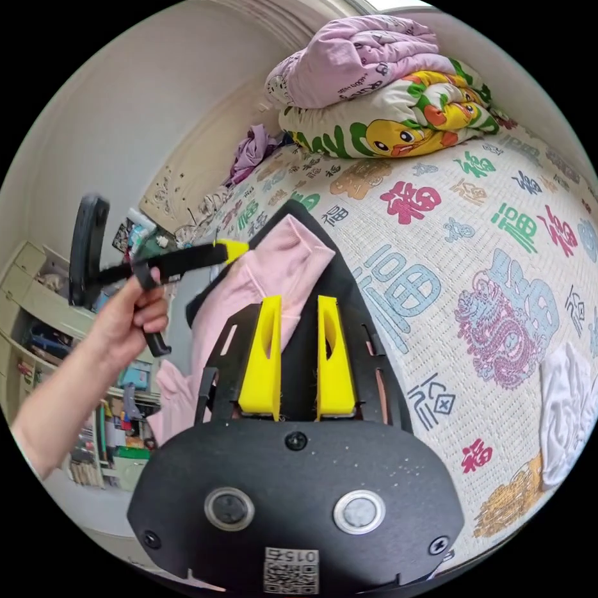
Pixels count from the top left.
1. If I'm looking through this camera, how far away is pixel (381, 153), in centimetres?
about 34.9 cm
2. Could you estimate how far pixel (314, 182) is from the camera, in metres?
about 0.535 m
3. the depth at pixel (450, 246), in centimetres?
about 22.5 cm
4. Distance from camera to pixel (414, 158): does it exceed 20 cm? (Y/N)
Y
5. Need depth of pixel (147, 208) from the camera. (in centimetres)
about 116.7 cm
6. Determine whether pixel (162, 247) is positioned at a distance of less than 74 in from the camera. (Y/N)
Y
